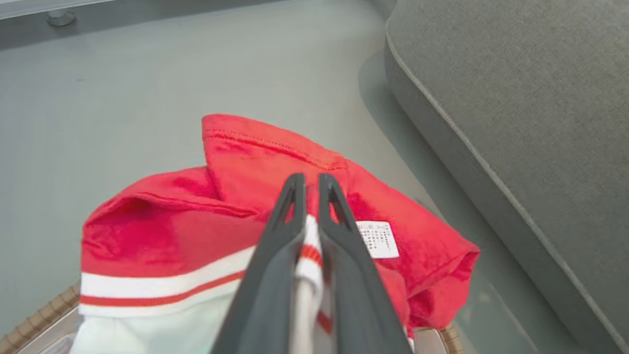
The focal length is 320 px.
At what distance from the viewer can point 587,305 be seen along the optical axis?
1.088 ft

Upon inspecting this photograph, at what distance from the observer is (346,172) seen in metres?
0.228

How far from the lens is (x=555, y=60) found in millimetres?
271

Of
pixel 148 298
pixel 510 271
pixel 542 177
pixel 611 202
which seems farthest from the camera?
pixel 510 271

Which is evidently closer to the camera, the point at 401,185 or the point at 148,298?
the point at 148,298

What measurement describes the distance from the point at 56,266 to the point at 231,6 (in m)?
0.462

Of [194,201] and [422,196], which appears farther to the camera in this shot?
[422,196]

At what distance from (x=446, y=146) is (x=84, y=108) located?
46.6 cm

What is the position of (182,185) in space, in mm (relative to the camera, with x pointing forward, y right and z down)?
(169, -71, 5)

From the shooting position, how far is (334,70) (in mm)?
529

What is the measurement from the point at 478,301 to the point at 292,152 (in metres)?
0.357

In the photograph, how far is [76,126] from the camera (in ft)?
1.212

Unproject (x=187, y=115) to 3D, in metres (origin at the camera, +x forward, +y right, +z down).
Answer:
(0.418, -0.171, -0.084)

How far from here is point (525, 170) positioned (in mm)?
329

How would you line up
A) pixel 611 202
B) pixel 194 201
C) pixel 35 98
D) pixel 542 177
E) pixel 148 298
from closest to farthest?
pixel 148 298, pixel 194 201, pixel 611 202, pixel 542 177, pixel 35 98

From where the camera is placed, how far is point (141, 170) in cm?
36.9

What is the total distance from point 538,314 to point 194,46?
24.64 inches

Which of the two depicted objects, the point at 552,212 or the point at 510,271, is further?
the point at 510,271

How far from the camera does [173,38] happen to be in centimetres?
46.6

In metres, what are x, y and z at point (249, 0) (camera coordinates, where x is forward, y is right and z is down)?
(0.547, -0.115, -0.314)

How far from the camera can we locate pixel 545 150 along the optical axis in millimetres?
305

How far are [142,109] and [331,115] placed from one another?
0.873ft

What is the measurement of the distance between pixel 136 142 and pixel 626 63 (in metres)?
0.485
